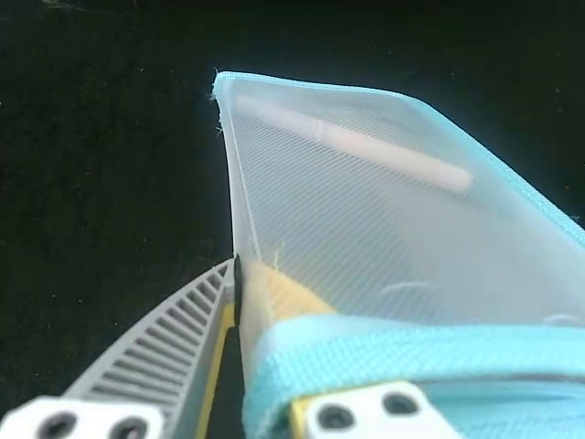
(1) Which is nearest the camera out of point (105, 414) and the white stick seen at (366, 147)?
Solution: Point (105, 414) is closer.
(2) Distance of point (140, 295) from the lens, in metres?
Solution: It's 0.247 m away.
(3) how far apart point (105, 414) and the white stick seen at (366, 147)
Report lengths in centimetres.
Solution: Approximately 21.6 cm.
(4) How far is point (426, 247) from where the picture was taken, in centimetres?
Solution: Around 21.1 cm.
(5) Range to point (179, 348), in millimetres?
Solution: It's roughly 99 mm from the lens.
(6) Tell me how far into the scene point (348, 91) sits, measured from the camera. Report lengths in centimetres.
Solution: Somewhere near 29.9 cm.
